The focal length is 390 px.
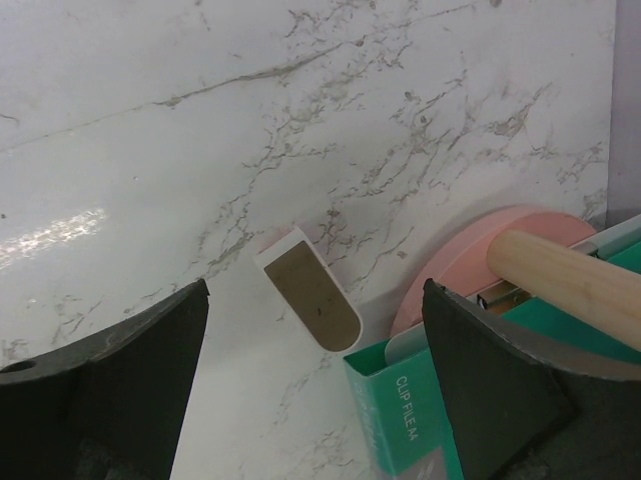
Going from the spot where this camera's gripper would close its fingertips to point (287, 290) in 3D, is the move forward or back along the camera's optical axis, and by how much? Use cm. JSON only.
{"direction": "forward", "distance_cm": 3.6}

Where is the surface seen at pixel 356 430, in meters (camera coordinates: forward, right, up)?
(0.278, 0.027, -0.136)

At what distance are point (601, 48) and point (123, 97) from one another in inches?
10.99

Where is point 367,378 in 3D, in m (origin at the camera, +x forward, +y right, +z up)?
(0.200, 0.025, -0.071)

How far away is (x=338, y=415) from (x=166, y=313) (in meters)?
0.192

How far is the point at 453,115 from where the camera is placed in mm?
223

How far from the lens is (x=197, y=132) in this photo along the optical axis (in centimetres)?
18.0

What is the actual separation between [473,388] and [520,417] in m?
0.024

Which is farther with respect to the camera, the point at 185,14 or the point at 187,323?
the point at 185,14

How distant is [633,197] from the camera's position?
28.3cm

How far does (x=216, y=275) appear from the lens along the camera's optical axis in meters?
0.205

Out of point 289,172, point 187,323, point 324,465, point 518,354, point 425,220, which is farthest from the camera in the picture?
point 324,465

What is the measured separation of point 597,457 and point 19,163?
0.674 feet

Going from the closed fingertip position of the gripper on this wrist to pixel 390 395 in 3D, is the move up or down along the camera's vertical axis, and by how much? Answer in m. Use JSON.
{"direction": "down", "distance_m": 0.062}

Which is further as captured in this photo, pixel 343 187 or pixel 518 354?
pixel 343 187

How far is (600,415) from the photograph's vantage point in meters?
0.056

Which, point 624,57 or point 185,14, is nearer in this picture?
point 185,14

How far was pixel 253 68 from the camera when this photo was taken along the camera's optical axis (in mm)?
179

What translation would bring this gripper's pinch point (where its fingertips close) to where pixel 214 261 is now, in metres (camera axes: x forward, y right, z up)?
(0.053, -0.052, 0.010)

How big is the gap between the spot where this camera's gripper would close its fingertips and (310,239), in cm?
7.2

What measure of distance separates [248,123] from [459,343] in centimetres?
13.5

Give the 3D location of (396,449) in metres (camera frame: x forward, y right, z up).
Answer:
(0.227, 0.045, -0.122)

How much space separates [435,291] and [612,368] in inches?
2.62

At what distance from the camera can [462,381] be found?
10.9cm

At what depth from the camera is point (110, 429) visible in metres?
0.081

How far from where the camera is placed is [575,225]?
0.244 meters

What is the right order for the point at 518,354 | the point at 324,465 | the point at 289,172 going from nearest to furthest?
1. the point at 518,354
2. the point at 289,172
3. the point at 324,465
